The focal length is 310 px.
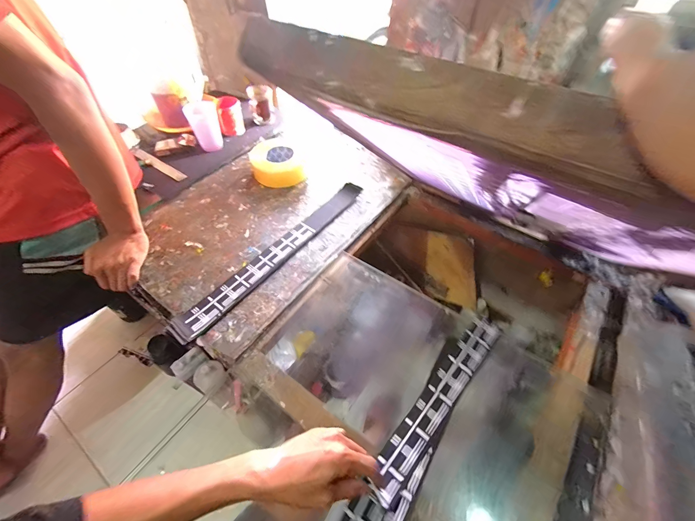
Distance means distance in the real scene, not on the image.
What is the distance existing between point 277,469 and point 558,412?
421 millimetres

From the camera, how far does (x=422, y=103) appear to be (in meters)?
0.199

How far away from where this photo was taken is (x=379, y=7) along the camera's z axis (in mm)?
1055

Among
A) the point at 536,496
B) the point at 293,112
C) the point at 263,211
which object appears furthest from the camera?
the point at 293,112

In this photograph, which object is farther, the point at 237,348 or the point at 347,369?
the point at 347,369

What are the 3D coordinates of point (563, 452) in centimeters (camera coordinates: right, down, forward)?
(30.5, 27.1, 44.2)

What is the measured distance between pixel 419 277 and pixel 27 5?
40.72 inches

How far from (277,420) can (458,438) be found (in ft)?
2.630

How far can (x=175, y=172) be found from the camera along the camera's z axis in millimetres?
798

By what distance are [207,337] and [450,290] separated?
2.553ft

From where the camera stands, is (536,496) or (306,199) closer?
(536,496)

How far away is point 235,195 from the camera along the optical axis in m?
0.767

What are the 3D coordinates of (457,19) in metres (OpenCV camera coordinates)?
(0.222, -0.485, 0.631)

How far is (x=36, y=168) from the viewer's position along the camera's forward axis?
53.3 centimetres

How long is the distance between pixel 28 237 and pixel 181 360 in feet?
1.270

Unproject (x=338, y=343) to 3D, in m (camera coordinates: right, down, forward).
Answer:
(-0.025, 0.243, 0.911)

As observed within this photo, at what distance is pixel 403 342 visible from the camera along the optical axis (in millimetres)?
1091

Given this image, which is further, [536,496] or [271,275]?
[271,275]

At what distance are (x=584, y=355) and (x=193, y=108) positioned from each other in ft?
3.323

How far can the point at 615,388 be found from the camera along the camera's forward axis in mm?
492

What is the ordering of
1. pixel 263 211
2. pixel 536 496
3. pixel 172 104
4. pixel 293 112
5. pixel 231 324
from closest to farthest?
pixel 536 496 → pixel 231 324 → pixel 263 211 → pixel 172 104 → pixel 293 112

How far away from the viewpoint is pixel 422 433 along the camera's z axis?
0.442 m

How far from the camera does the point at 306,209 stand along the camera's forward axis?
0.744m
